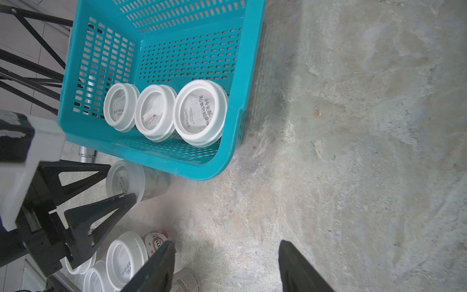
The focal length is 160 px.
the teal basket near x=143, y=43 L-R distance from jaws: left by 189 mm
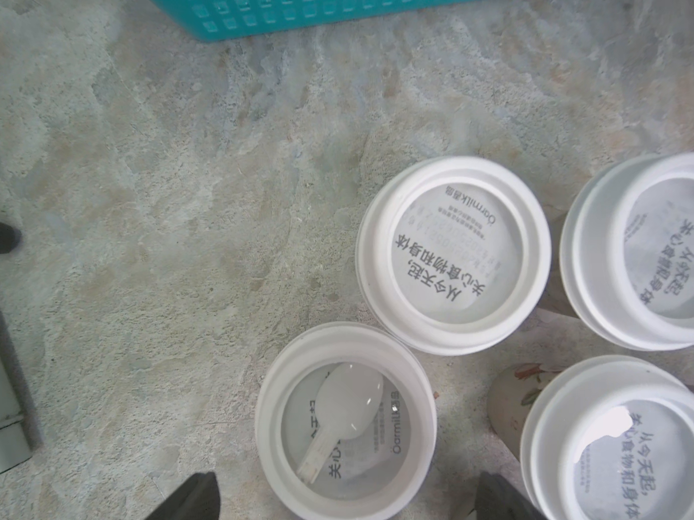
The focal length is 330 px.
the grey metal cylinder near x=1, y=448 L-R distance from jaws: left by 183 mm
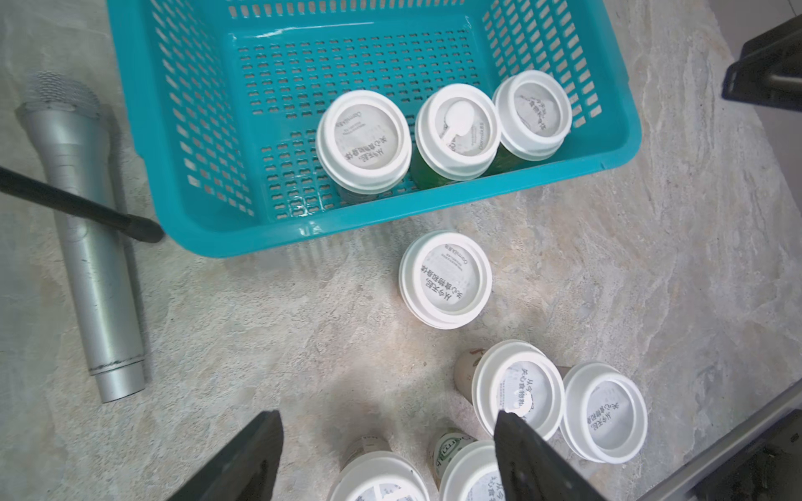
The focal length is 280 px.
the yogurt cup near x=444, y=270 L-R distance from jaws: right by 41 mm
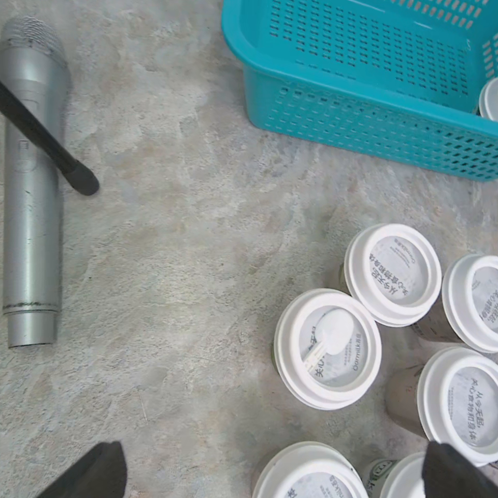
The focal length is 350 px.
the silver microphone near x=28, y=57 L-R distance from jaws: left by 179 mm
